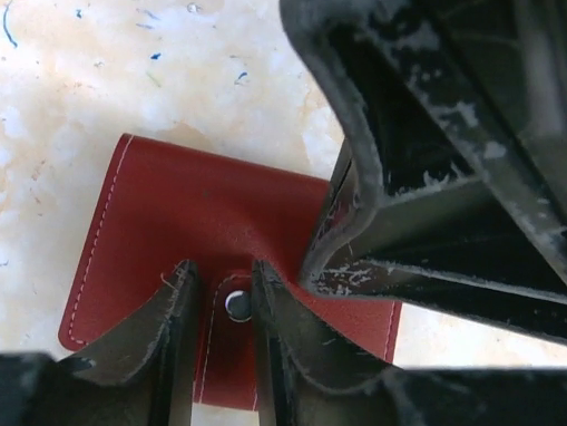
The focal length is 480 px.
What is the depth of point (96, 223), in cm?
15.5
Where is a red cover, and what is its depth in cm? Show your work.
Position in the image: (197, 205)
Opposite edges: (211, 404), (267, 168)
Span in pixels = √((267 - 211)² + (404 - 168)²) = 243 px
Actual span ≈ 7.8 cm
Depth = focal length × actual span / span in pixels = 480 × 7.8 / 243 = 15.4 cm
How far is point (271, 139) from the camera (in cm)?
18.2
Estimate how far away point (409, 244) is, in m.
0.108
